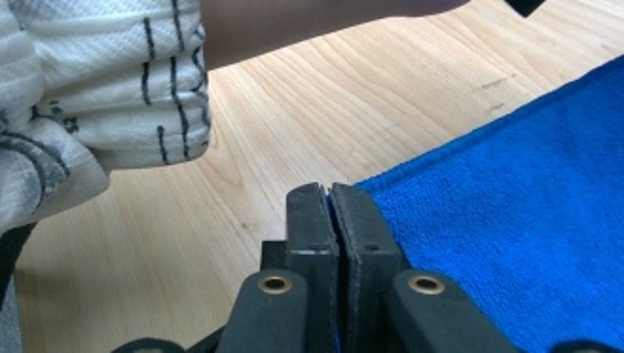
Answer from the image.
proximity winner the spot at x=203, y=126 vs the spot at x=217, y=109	the spot at x=203, y=126
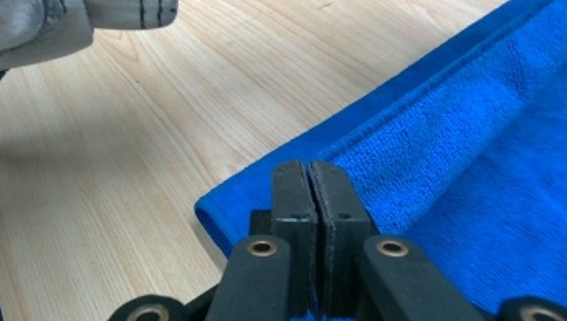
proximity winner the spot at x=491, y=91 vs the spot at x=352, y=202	the spot at x=352, y=202
